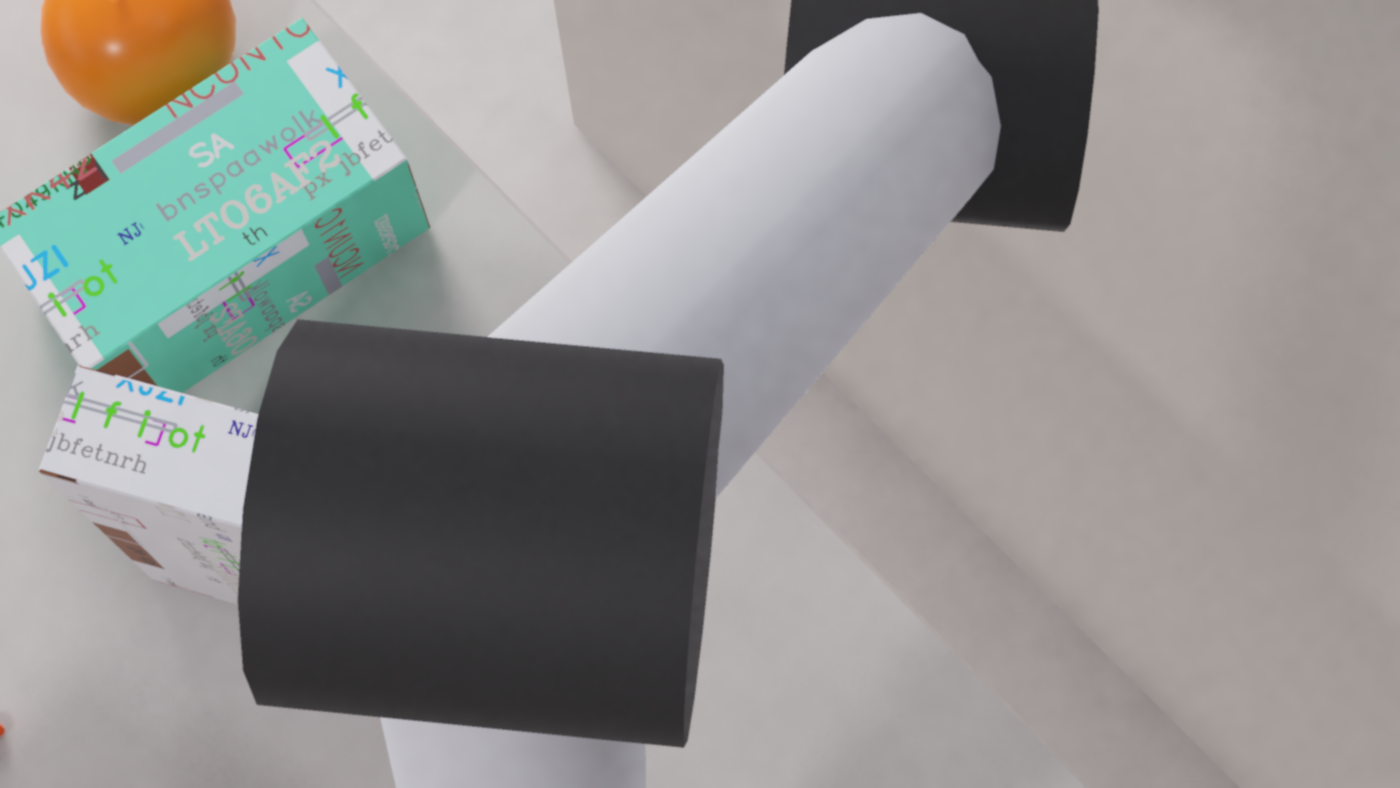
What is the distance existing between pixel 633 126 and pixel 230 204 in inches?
30.41

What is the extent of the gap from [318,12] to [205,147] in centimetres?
12.0

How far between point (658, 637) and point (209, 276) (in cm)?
51.2

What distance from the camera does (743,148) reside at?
1.860 feet

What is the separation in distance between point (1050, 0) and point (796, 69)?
0.242 ft

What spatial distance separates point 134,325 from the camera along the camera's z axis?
903mm

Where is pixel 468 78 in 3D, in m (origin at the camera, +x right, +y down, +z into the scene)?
(-0.170, -0.231, 1.809)

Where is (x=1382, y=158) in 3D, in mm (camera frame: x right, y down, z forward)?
(244, -84, 883)

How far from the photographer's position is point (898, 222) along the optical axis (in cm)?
58.1

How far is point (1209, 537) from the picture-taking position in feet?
4.370

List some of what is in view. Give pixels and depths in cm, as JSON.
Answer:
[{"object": "box", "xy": [215, 217], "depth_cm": 91.5}]

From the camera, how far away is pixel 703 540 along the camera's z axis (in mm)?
459

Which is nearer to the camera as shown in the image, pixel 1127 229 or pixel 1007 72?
pixel 1007 72

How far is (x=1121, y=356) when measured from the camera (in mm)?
1240

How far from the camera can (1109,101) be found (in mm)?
1032

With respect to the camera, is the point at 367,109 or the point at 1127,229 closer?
the point at 367,109

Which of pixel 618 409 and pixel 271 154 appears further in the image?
pixel 271 154

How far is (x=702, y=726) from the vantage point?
93.1cm
